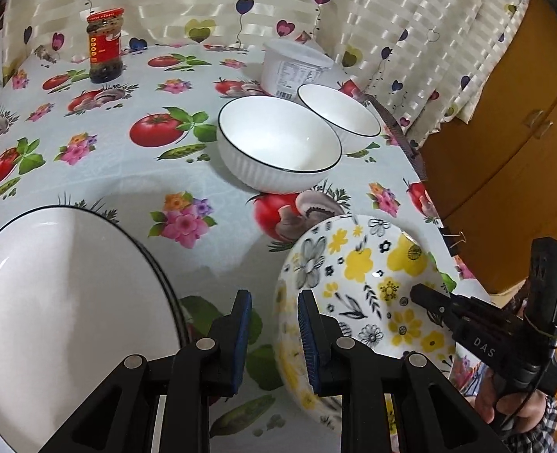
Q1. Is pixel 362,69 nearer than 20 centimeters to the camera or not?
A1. Nope

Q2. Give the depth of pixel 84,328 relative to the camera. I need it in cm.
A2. Pixel 84,328 sits about 11.7 centimeters away.

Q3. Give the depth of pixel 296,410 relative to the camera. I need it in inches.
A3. About 5.5 inches from the camera.

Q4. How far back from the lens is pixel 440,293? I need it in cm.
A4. Approximately 17.4 centimeters.

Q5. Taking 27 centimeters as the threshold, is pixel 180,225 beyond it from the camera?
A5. Nope

